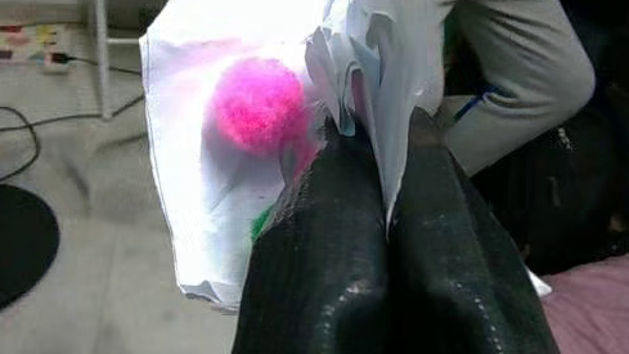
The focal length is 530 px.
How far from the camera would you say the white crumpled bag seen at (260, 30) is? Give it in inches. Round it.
5 in
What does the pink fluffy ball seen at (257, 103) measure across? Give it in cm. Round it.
2 cm
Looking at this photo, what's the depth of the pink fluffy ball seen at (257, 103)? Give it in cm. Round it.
12 cm
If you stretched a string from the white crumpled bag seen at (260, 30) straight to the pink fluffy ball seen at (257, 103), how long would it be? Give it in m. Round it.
0.02 m
